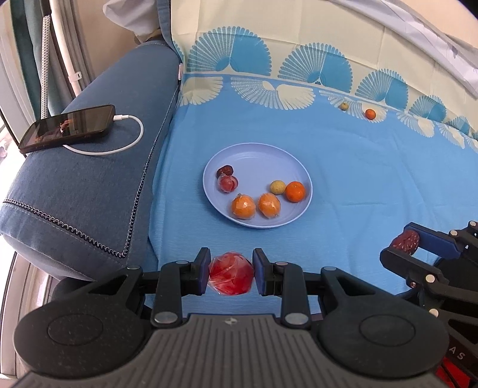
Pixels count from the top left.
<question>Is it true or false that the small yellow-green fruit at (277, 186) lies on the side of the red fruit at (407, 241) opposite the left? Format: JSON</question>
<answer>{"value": "false"}</answer>
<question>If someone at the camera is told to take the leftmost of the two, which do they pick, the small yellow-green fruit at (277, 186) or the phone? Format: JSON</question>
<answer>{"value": "the phone"}</answer>
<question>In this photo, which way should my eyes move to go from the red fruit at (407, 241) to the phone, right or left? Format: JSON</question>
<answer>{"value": "left"}</answer>
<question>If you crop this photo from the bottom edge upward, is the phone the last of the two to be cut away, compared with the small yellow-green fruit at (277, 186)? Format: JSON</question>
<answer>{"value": "yes"}</answer>
